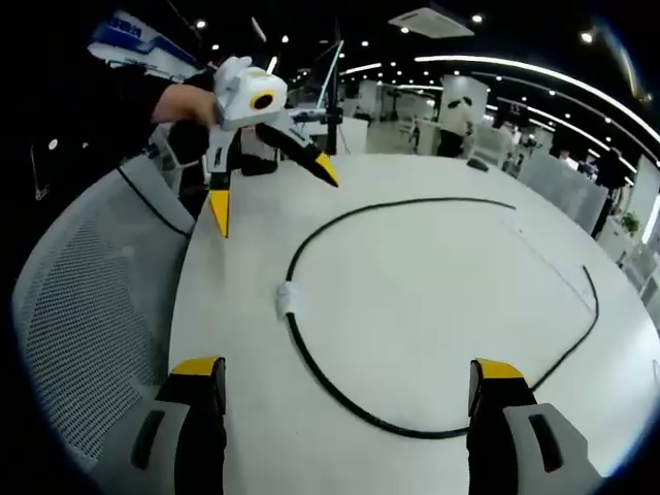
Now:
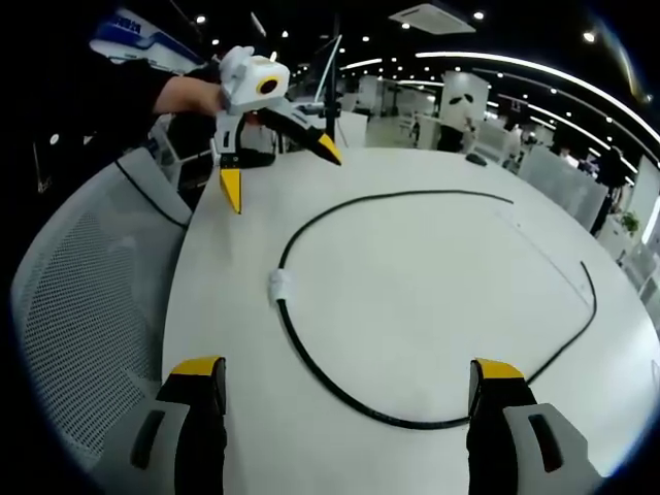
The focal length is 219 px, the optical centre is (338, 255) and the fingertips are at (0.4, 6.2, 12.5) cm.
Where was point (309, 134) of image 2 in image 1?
[306, 152]
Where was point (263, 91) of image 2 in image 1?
[257, 106]
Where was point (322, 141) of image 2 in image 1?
[319, 161]
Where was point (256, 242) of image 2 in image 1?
[261, 253]
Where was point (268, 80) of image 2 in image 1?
[263, 95]
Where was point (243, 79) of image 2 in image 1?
[238, 93]
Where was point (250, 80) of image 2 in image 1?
[244, 94]
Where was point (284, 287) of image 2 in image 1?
[292, 300]
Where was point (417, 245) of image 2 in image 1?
[421, 255]
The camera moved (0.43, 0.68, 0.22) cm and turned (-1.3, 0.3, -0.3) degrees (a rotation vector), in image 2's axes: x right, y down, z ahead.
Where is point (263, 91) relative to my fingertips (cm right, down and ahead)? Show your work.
In image 1: (257, 106)
Lens distortion: too large to triangulate
Estimated depth ≈ 17.9 cm
Right of the camera ≈ -8.2 cm
Down from the camera ≈ -18.1 cm
Offset = (right, down, depth) − fingertips = (-8.2, -18.1, 17.9) − (0.4, 6.2, 12.5) = (-8.6, -24.3, 5.4) cm
Would closing now pinch that exact spot? no
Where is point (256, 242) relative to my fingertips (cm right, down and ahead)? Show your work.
In image 1: (261, 253)
Lens distortion: small
Corrected for the turn = (261, 253) rotated by (1.3, -0.3, 0.3) degrees = (260, 248)
Parallax in y = 248 − 242 = 6 px, too small to triangulate
Estimated depth ≈ 26.2 cm
Right of the camera ≈ -10.3 cm
Down from the camera ≈ -1.6 cm
Offset = (right, down, depth) − fingertips = (-10.3, -1.6, 26.2) − (0.4, 6.2, 12.5) = (-10.7, -7.8, 13.7) cm
Would closing now pinch that exact spot? no
